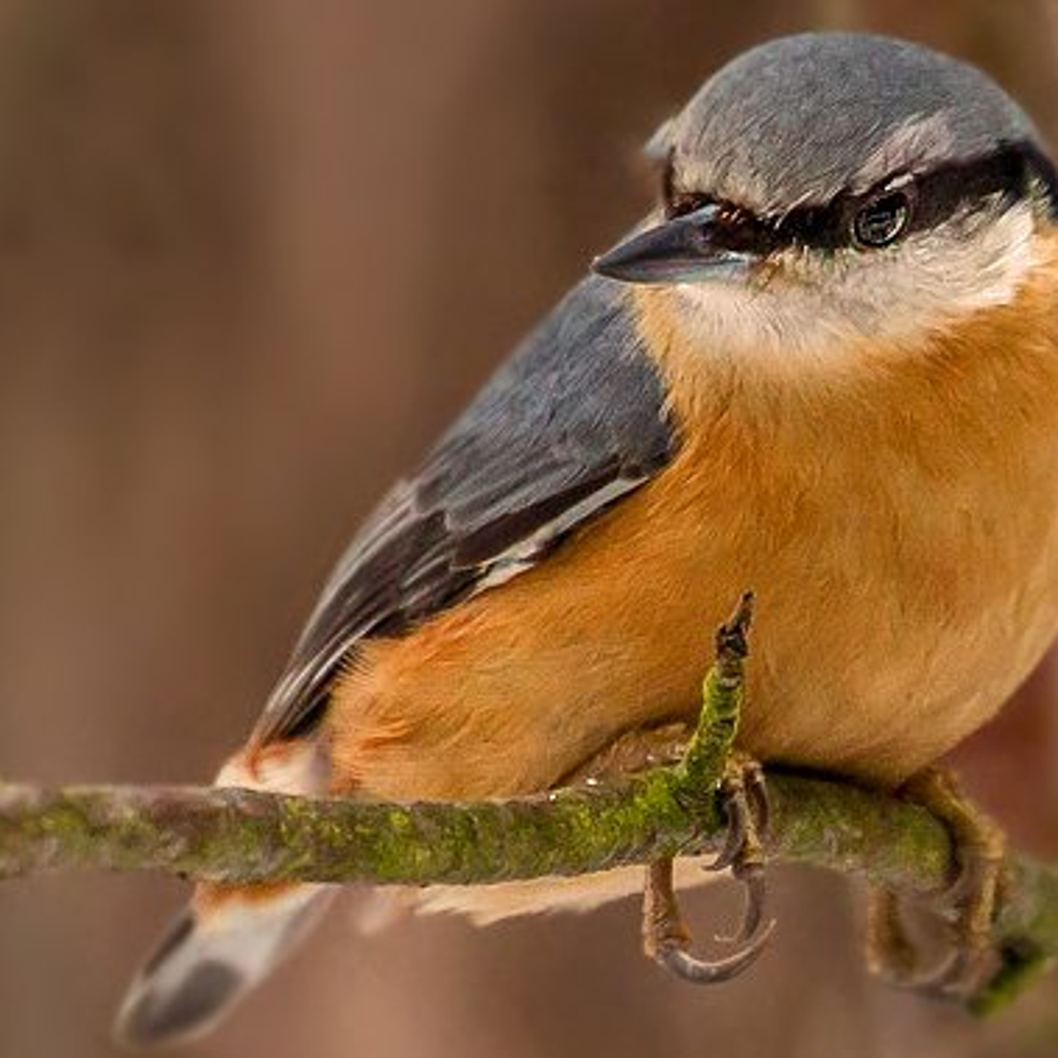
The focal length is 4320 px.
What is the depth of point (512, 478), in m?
0.397
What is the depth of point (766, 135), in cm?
34.6
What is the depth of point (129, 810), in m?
0.297
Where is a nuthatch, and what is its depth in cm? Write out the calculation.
Location: (707, 478)
Edges: (129, 1039), (1051, 177)
Size in the image = √((1051 - 129)² + (1039 - 177)²) = 1262 px
Physical size ≈ 11.2 cm
Depth = focal length · physical size / size in the image = 4320 · 11.2 / 1262 = 38.3 cm
